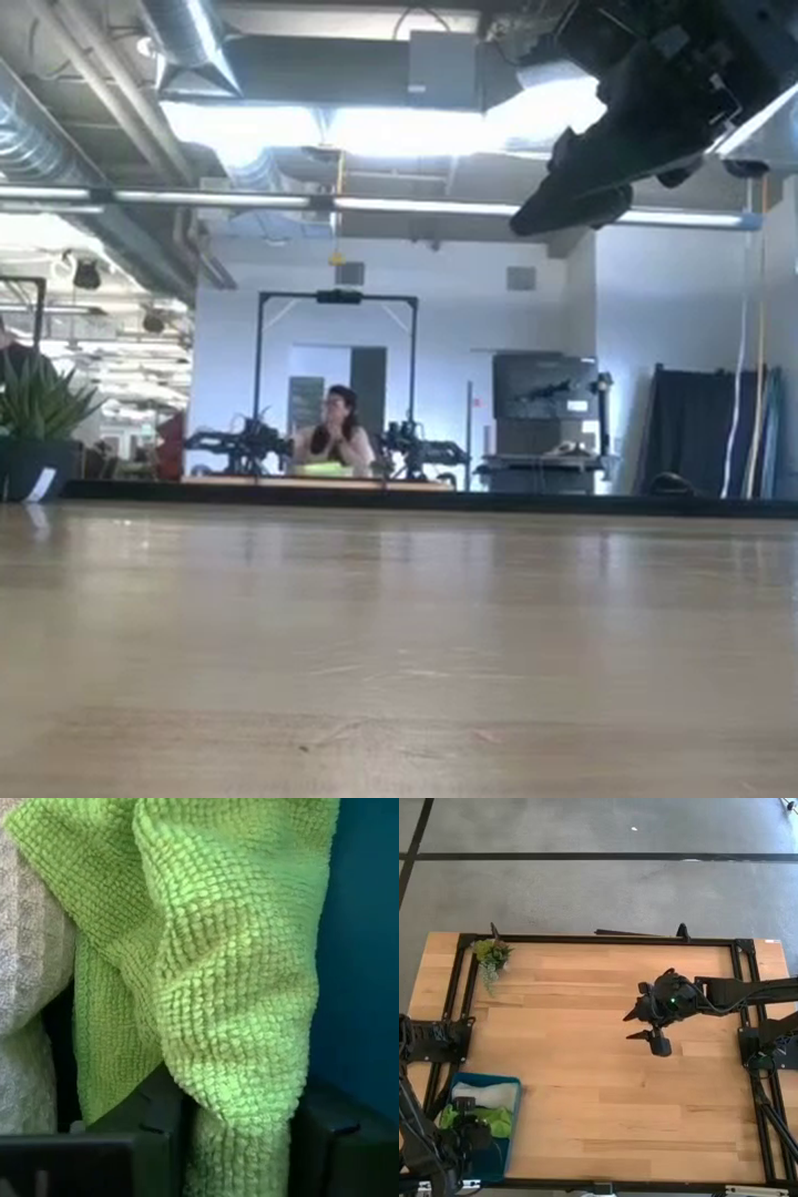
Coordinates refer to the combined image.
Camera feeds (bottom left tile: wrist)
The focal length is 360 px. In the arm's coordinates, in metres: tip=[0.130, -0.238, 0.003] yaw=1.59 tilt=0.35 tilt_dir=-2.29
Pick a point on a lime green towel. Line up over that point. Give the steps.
Lime green towel: pixel (239, 965)
Where the gripper would land: (219, 1063)
Gap right in the picture ≈ 0.010 m
Gap up in the picture ≈ 0.031 m
Picture right, in the arm's axes = (cos(yaw), sin(yaw)) = (cos(1.59), sin(1.59)) = (-0.019, 1.000)
Picture up, in the arm's axes = (-sin(yaw), cos(yaw)) = (-1.000, -0.019)
Move = gap right × picture right + gap up × picture up = 0.010 × (-0.019, 1.000) + 0.031 × (-1.000, -0.019) = (-0.031, 0.009) m
Goal = tip + move = (0.130, -0.238) + (-0.031, 0.009) = (0.099, -0.229) m
Distance to move = √((-0.031)² + 0.009²) = 0.032 m
Lined up before the move (within 0.02 m)? 0.032 ≥ 0.02, so no
